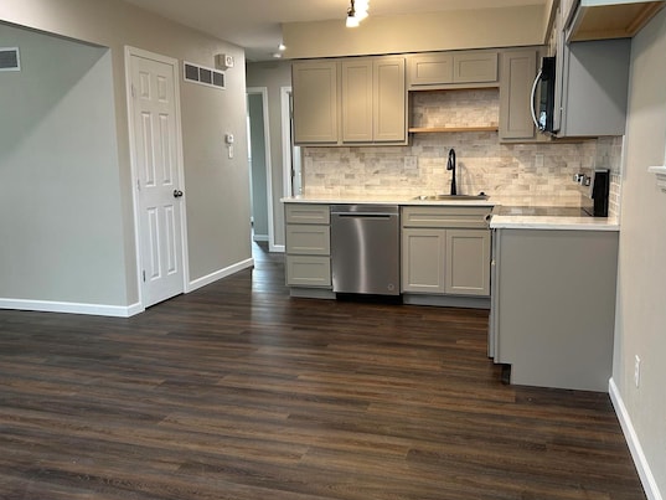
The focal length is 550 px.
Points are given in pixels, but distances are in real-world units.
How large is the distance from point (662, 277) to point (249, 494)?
1704mm

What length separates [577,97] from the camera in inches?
106

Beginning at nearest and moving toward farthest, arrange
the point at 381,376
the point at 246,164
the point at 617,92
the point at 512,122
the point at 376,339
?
the point at 617,92 < the point at 381,376 < the point at 376,339 < the point at 512,122 < the point at 246,164

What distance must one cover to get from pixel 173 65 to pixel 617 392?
433cm

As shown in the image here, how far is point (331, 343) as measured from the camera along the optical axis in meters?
3.77

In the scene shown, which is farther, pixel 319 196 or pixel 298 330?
pixel 319 196

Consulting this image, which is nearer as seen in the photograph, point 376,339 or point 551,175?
point 376,339

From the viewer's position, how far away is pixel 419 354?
3507mm

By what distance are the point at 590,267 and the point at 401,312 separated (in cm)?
194

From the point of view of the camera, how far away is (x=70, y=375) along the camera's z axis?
3.35 meters

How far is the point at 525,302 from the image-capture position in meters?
2.92

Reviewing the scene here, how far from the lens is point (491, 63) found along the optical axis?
4530 mm

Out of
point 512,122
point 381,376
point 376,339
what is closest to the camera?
point 381,376

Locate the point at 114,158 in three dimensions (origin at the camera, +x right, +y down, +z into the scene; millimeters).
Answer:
(-1687, -713, 4305)

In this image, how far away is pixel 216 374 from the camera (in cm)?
329

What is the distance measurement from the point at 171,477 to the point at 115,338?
2.01 meters

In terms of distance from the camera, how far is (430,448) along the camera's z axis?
2372 mm

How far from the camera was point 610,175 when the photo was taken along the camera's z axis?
10.0ft

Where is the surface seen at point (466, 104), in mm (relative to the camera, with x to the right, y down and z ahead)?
(1214, -1314, 4875)

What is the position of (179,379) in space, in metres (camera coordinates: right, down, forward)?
(-0.89, 0.75, 3.24)

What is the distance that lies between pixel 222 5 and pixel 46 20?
4.34 feet

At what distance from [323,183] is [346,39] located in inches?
54.0

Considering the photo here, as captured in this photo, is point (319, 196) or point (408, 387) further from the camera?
point (319, 196)
